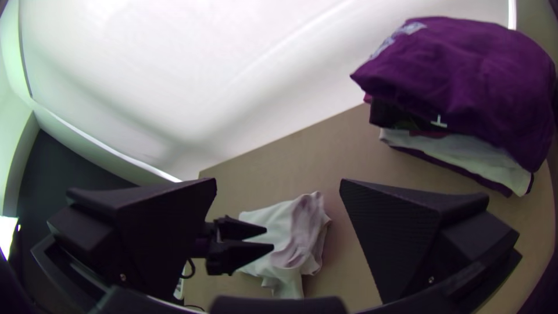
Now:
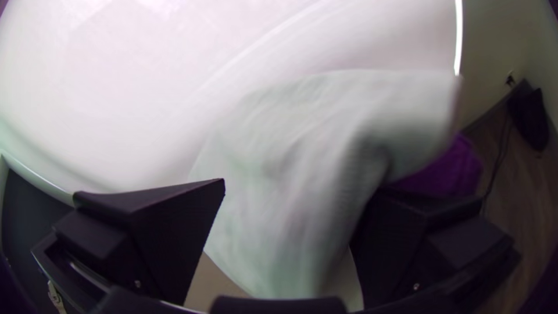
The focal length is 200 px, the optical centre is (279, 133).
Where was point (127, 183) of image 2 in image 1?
[193, 132]
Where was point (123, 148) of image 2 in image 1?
[208, 80]
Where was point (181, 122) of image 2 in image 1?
[297, 48]
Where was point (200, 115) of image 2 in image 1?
[320, 42]
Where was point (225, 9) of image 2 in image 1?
out of view
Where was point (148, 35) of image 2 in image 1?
out of view
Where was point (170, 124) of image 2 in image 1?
[282, 50]
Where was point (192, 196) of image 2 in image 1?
on the gripper
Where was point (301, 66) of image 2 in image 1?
[417, 11]
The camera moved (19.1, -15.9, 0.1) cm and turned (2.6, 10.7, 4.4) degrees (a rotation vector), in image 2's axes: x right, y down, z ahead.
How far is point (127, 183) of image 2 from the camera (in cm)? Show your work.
Same point in image 1: (193, 132)
Lens distortion: too large to triangulate
Estimated depth ≈ 67.2 cm
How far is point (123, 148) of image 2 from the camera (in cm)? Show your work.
Same point in image 1: (208, 80)
Lens distortion: too large to triangulate
Estimated depth ≈ 50.2 cm
